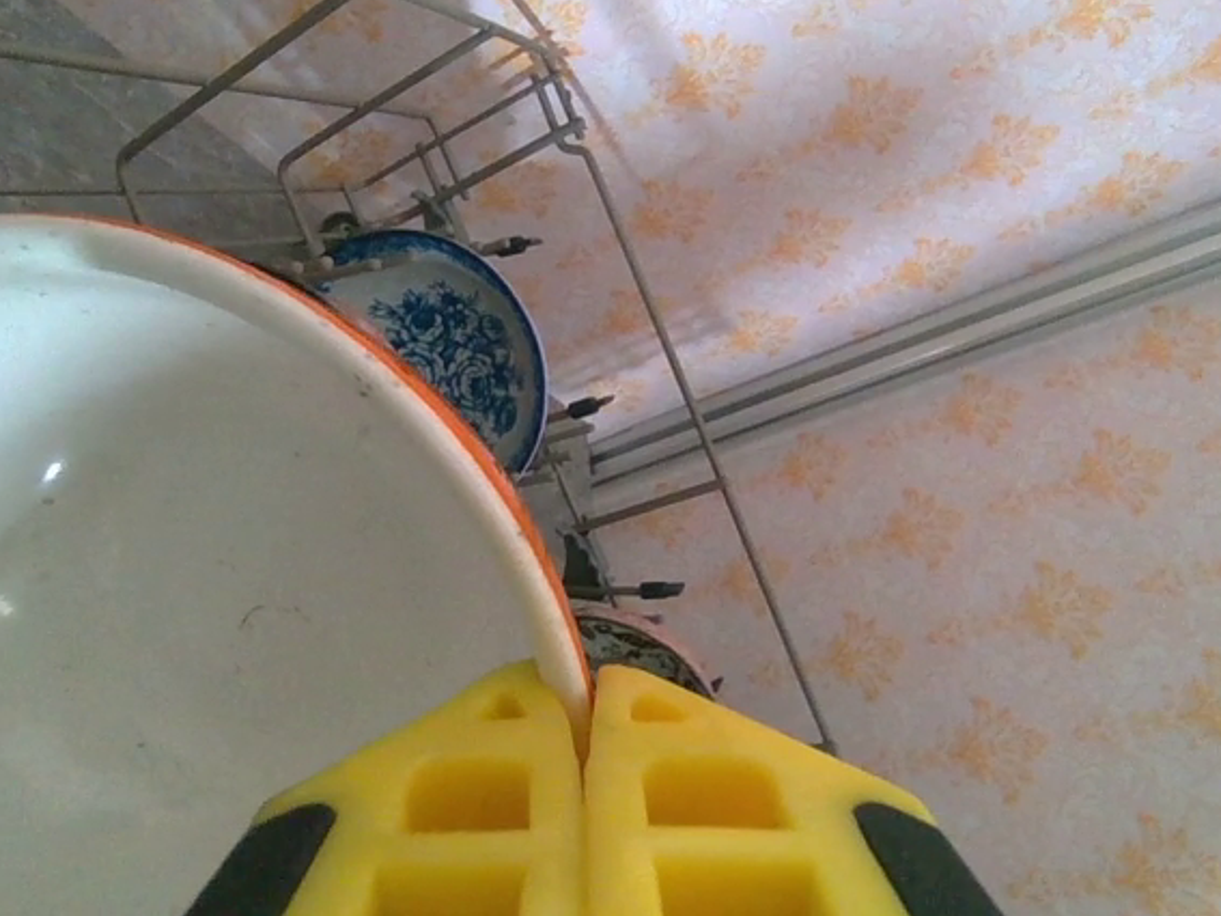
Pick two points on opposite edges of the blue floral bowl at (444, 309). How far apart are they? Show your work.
True span ≈ 9.9 cm
Opposite edges: (362, 237), (546, 412)
Apparent span = sqrt((546 - 362)^2 + (412 - 237)^2) = 254 px
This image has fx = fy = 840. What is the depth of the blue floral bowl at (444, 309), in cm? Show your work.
Depth = focal length * true span / apparent span = 840 * 9.9 / 254 = 32.7 cm
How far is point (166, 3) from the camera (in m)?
0.375
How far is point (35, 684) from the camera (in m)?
0.122
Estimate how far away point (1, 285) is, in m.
0.092
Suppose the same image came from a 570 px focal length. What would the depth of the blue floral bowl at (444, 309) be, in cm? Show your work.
Depth = focal length * true span / apparent span = 570 * 9.9 / 254 = 22.2 cm
